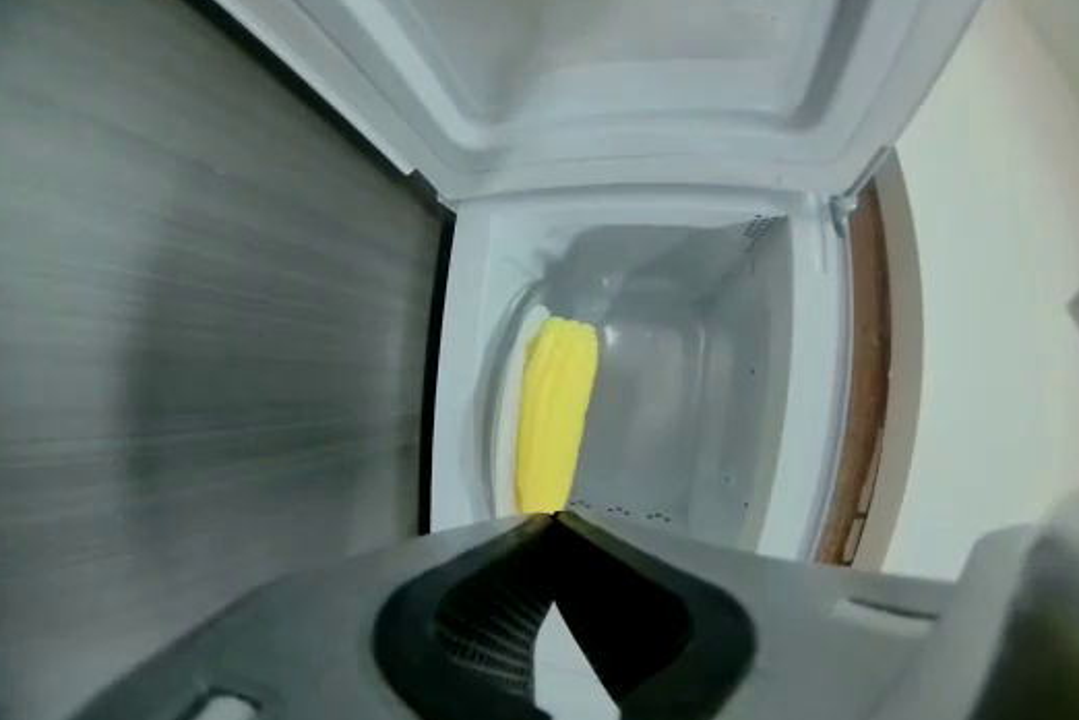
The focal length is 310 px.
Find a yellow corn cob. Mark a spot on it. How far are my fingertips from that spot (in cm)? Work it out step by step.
Where the fingertips would meet: pixel (577, 510), depth ≈ 11.0 cm
Yellow corn cob: pixel (557, 408), depth ≈ 21.5 cm
Ahead = object depth − fingertip depth = 21.5 − 11.0 = 10.5 cm
Right of the fingertips ≈ -0.7 cm
Down from the fingertips ≈ -2.5 cm
Total distance = √(ahead² + right² + down²) = √(10.5² + (-0.7)² + (-2.5)²) = 10.8 cm
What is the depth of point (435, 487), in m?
0.192
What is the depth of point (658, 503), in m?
0.419
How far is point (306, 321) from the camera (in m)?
0.119
